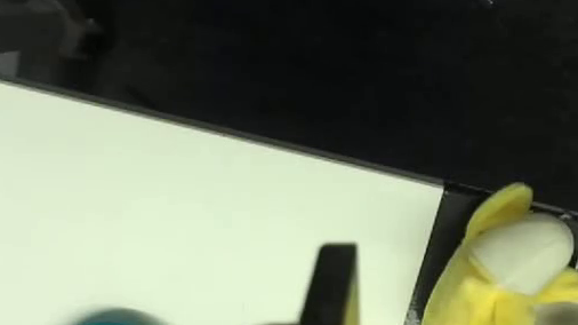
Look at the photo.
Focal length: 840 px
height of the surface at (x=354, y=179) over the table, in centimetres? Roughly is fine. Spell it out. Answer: zero centimetres
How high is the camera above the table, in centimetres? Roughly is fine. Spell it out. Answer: fifty-four centimetres
